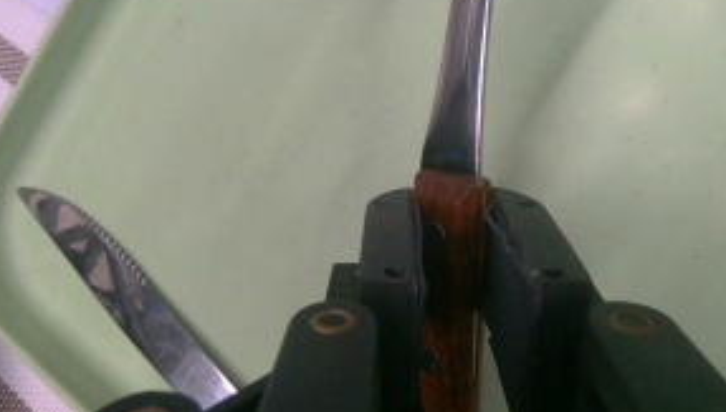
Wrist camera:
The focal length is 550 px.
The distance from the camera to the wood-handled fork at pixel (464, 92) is 10.3 centimetres.
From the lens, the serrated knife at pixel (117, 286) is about 16.7 centimetres away.
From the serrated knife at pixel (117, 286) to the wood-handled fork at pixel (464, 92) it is 12.1 centimetres.
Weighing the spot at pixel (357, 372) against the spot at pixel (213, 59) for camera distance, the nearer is the spot at pixel (357, 372).
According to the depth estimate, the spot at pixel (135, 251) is 16.6 centimetres from the camera.
